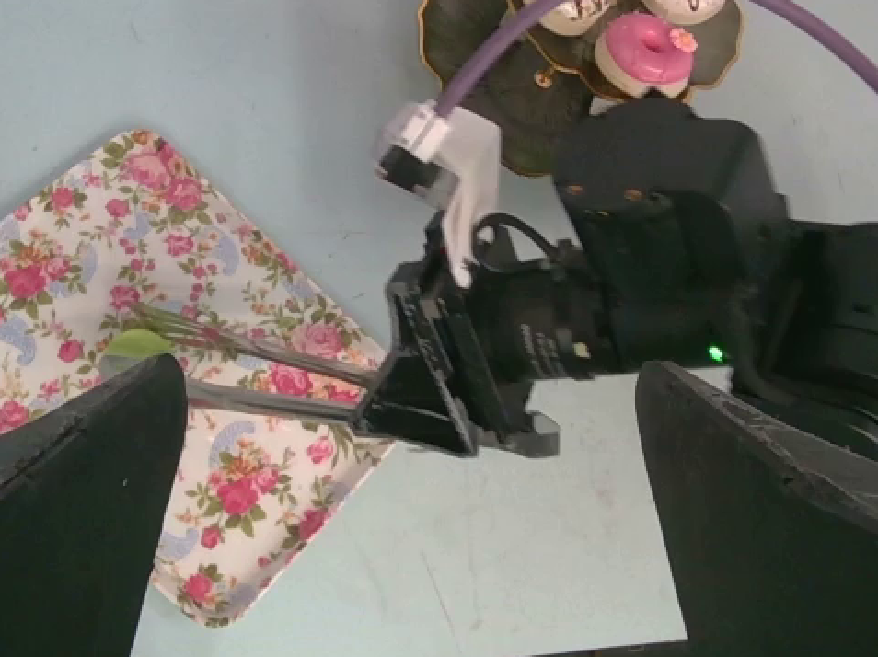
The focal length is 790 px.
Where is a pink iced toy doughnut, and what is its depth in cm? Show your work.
Position in the image: (646, 48)
Edge pixels: (600, 36), (689, 78)
Apparent span = √((689 − 600)² + (78 − 36)²) = 98 px
Physical span ≈ 6.7 cm
Depth = focal length × physical span / apparent span = 790 × 6.7 / 98 = 54.0 cm
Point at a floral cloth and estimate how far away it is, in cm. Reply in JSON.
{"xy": [126, 238], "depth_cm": 55.8}
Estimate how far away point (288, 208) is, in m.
0.600
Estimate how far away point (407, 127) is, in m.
0.324
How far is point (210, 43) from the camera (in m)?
0.626
